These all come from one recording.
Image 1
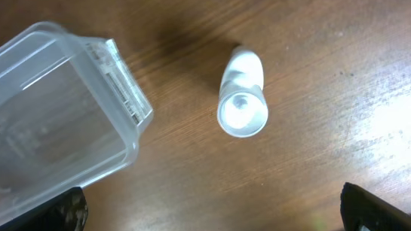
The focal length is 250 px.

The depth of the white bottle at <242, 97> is 144mm.
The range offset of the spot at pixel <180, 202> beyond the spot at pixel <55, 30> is 157mm.
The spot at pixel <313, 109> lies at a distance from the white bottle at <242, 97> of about 172mm.
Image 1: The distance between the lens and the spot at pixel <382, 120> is 279mm.
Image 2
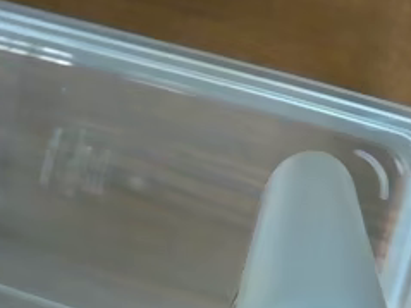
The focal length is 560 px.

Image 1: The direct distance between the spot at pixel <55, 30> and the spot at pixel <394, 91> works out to 336mm.
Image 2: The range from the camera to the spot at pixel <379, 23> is 309mm.
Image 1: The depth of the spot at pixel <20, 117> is 319mm.
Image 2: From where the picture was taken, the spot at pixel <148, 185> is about 339mm away.
